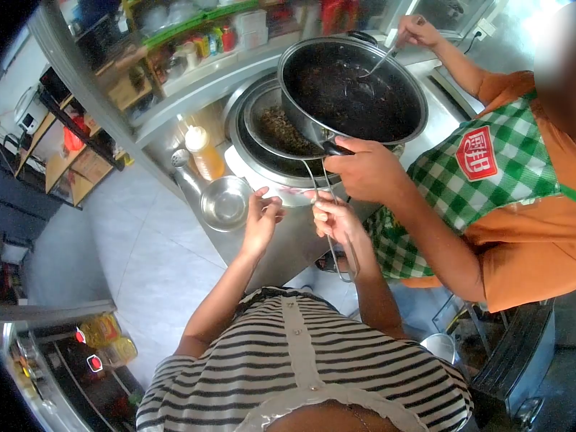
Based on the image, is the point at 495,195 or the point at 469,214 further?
the point at 469,214

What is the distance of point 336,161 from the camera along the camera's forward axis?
1.017 feet

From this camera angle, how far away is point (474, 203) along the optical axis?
0.28m

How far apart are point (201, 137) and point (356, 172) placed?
0.39m

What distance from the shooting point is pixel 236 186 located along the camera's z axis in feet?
2.02

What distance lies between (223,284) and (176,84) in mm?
1371

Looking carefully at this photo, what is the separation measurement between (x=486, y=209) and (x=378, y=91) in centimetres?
36.8

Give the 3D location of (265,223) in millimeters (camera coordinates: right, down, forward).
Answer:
(-37, 13, 373)

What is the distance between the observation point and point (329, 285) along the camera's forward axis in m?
1.45

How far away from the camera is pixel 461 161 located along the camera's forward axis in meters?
0.32

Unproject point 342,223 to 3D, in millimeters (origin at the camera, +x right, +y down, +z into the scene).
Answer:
(99, 13, 401)

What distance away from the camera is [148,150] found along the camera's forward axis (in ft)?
1.58

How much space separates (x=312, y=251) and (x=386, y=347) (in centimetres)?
113.4

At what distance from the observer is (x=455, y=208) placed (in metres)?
0.33

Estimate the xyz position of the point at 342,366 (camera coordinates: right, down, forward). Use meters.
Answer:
(0.056, 0.167, 0.199)

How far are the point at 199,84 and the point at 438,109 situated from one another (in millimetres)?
1104

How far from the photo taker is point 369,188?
30.7 cm

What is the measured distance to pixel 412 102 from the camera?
409 mm

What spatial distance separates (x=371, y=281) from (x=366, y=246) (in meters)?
0.07
